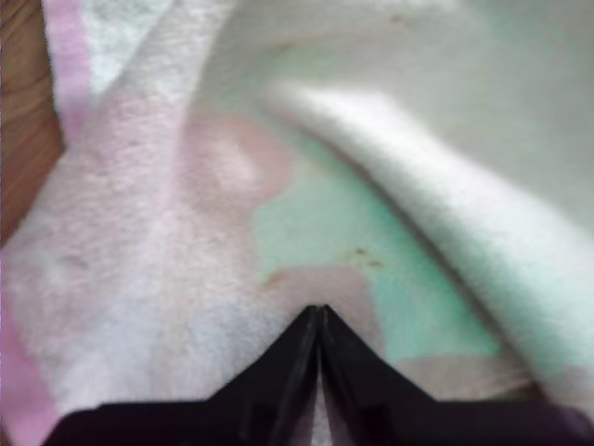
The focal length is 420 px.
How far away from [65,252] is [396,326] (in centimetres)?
10.7

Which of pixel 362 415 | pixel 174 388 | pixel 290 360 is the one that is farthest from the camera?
pixel 174 388

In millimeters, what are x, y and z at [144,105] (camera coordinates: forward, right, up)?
(140, -53, 41)

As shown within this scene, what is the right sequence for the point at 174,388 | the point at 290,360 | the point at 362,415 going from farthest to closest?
the point at 174,388, the point at 290,360, the point at 362,415

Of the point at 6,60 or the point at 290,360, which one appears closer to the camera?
the point at 290,360

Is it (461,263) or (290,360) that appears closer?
(290,360)

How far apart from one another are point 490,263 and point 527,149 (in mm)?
42

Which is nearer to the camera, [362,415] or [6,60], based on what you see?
[362,415]

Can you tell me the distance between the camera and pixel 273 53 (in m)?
0.144

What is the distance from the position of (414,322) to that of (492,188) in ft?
0.163

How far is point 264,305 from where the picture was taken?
132mm

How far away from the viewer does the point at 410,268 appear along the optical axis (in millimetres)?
135

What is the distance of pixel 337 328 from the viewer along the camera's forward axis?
11.3 cm

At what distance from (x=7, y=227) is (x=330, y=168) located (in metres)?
0.107

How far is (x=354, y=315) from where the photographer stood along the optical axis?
131mm

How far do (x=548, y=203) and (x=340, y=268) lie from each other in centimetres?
7.1

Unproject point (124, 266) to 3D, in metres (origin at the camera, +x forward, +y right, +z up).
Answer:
(0.135, -0.057, -0.012)

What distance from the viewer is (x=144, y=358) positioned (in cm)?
13.2

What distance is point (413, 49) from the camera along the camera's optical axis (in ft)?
0.475

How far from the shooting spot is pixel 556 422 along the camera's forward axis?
0.174ft

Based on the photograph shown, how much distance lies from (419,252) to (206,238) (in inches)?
2.73

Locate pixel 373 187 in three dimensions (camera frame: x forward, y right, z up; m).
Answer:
(0.138, 0.023, 0.013)

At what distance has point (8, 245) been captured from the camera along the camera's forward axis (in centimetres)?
13.6
